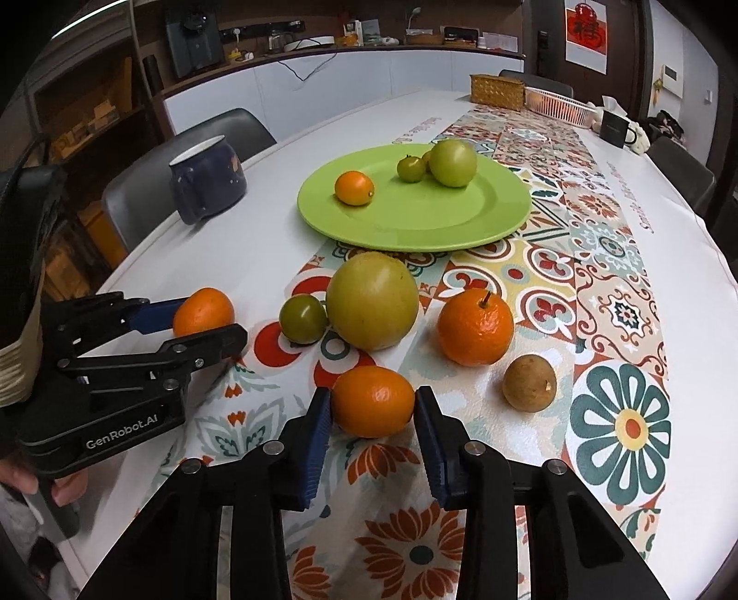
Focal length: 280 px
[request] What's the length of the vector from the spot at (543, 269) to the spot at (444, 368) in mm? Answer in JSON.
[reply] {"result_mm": 118}
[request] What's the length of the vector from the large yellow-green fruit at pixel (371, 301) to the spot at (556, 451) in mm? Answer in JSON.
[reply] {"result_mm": 122}
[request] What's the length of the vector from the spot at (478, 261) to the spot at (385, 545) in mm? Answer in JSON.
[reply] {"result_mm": 189}
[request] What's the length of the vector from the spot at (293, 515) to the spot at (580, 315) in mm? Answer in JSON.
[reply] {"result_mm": 210}
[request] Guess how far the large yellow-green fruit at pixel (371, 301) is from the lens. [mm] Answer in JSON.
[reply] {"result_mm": 133}
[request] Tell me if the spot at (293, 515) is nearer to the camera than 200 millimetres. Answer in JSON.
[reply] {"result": true}
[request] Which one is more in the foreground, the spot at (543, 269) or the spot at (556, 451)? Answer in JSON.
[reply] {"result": "spot at (556, 451)"}
